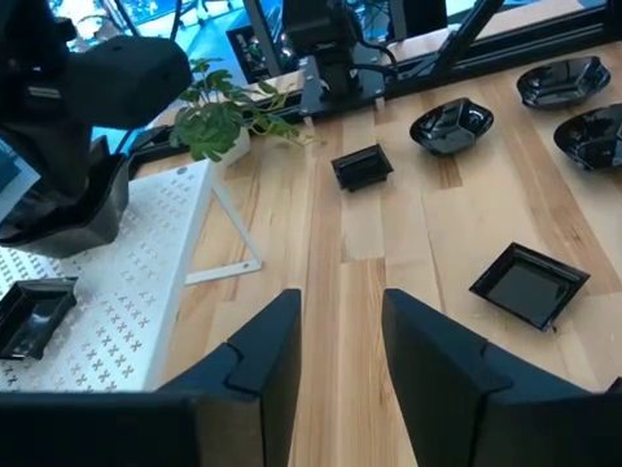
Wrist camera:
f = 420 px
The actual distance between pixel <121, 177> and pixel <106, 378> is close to 16.9 cm.
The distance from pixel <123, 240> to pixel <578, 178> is 41.0 cm.
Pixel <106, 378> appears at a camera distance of 22.9 cm.
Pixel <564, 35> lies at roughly 55.3 cm from the camera.
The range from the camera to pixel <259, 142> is 64.2 cm.
